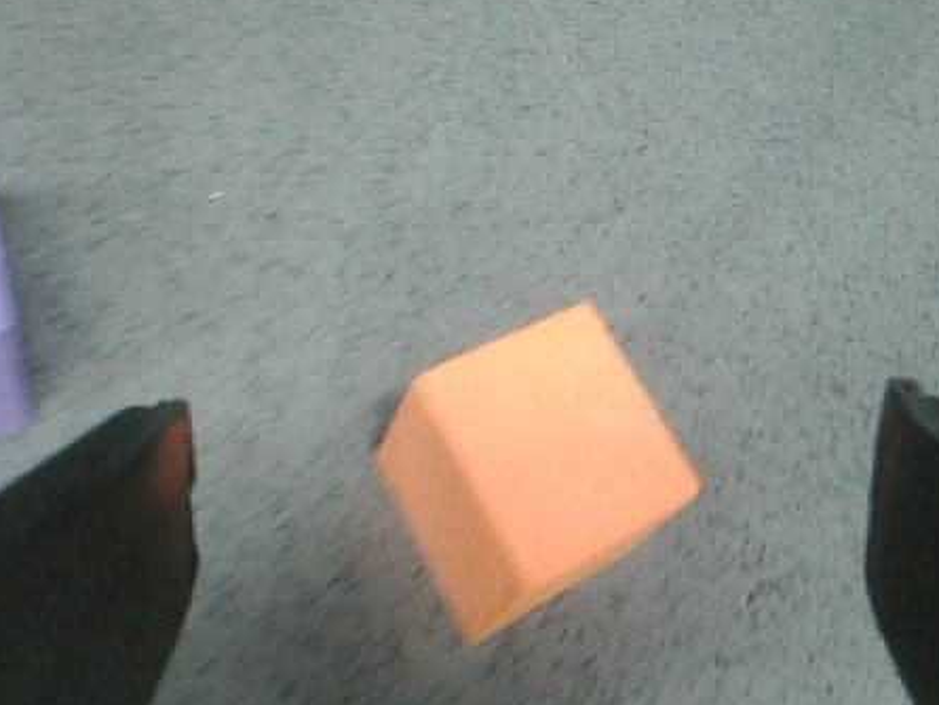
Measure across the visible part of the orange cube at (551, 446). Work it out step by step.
Actual size ~ 8.0 cm
Endpoints: (412, 530), (644, 392)
Size in the image = sqrt((644 - 412)**2 + (530 - 392)**2) = 270 px
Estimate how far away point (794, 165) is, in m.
0.444
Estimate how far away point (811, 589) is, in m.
0.336
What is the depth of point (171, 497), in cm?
9.9
